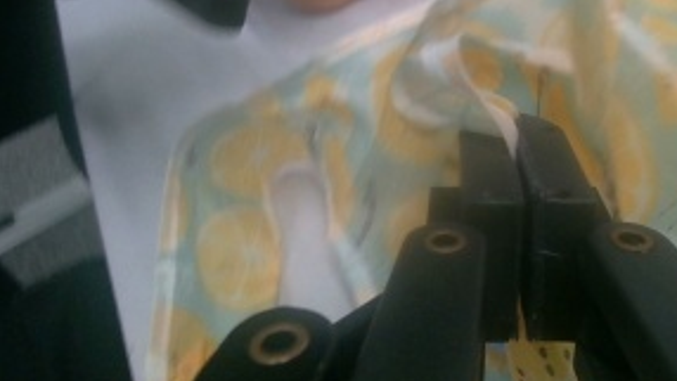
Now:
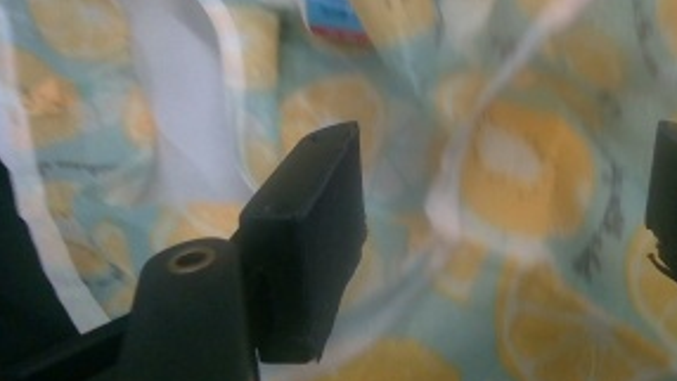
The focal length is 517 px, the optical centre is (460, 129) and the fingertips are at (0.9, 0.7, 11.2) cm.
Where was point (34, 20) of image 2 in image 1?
[199, 268]
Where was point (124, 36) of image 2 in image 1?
[277, 280]
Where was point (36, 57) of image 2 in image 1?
[192, 316]
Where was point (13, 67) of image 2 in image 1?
[168, 331]
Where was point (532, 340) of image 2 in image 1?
out of view
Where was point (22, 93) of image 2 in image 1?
[170, 360]
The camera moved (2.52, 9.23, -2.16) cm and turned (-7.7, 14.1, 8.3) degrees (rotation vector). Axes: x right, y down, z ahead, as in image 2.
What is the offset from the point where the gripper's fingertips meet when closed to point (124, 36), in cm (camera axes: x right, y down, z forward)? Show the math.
Same point in image 1: (277, 280)
Lens distortion: small
Corrected for the turn = (277, 280) rotated by (7.7, -14.1, -8.3) degrees = (149, 257)
Shift in y = 257 - 36 = 221 px
Pixels from centre = 257 - 129 = 128 px
Depth = (focal length · move down - pixels from centre · move ahead) / shift = (517 · 9.23 - 128 · (-2.16)) / 221 = (4771.91 - (-276.48)) / 221 = 5048.39 / 221 = 22.8 cm
Right of the camera ≈ -15.0 cm
Down from the camera ≈ -4.2 cm
From the fingertips = (right, down, depth) - fingertips = (-15.0, -4.2, 22.8) - (0.9, 0.7, 11.2) = (-15.9, -4.9, 11.6) cm
Between the fingers? no
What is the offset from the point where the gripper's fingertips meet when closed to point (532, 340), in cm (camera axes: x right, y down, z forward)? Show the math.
Same point in image 1: out of view, so can't triangulate
Estimated depth ≈ 15.7 cm
Right of the camera = (x - centre x) · depth / focal length = (532 - 460) · 15.7 / 517 = 2.2 cm
Down from the camera = (y - centre y) · depth / focal length = (340 - 129) · 15.7 / 517 = 6.4 cm
From the fingertips = (right, down, depth) - fingertips = (2.2, 6.4, 15.7) - (0.9, 0.7, 11.2) = (1.3, 5.7, 4.5) cm
Between the fingers? no
